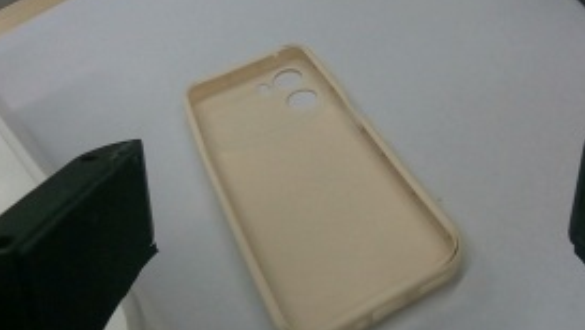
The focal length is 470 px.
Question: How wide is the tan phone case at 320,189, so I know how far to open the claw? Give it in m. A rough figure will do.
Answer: Probably around 0.08 m.

